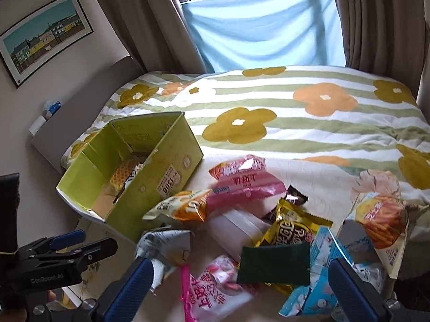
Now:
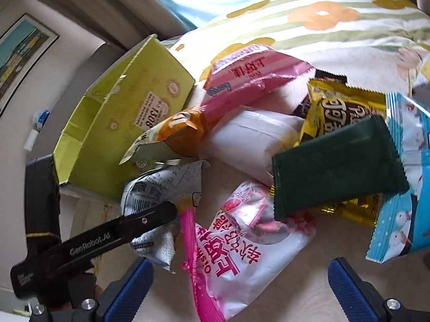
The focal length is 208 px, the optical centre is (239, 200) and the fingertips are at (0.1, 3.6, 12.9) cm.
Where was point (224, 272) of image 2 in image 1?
[203, 305]
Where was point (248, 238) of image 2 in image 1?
[220, 290]
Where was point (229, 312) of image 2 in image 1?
out of view
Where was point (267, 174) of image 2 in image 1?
[238, 256]
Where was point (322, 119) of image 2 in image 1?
[277, 234]
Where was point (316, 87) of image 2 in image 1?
[282, 205]
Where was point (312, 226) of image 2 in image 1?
[256, 290]
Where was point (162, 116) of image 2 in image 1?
[175, 185]
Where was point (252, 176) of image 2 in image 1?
[228, 253]
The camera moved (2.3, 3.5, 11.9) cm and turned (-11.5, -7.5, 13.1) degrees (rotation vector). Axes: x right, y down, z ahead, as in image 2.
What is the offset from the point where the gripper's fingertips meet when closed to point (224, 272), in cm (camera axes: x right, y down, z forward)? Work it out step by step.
In image 1: (203, 305)
Lens distortion: significant, but it mostly cancels in the depth
With the camera's turn undone = (203, 305) rotated by (11.5, 7.5, -13.1) degrees = (250, 258)
Shift in x = 250 - 224 = 26 px
Pixels from centre = 250 - 239 = 11 px
Depth = (focal length * move right - pixels from centre * move ahead) / shift = (208 * 2.3 - 11 * 11.9) / 26 = (478.4 - 130.9) / 26 = 347.5 / 26 = 13.4 cm
Right of the camera ≈ -1.0 cm
Down from the camera ≈ 4.8 cm
From the fingertips = (right, down, depth) - fingertips = (-1.0, 4.8, 13.4) - (0.1, 3.6, 12.9) = (-1.1, 1.2, 0.5) cm
Between the fingers? maybe
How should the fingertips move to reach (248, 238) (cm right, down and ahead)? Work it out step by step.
In image 1: (220, 290)
Lens distortion: too large to triangulate
Depth by eye ≈ 14.6 cm
Right of the camera = (x - centre x) * depth / focal length = (248 - 239) * 14.6 / 208 = 0.6 cm
Down from the camera = (y - centre y) * depth / focal length = (238 - 200) * 14.6 / 208 = 2.7 cm
From the fingertips = (right, down, depth) - fingertips = (0.6, 2.7, 14.6) - (0.1, 3.6, 12.9) = (0.5, -0.9, 1.7) cm
Between the fingers? no
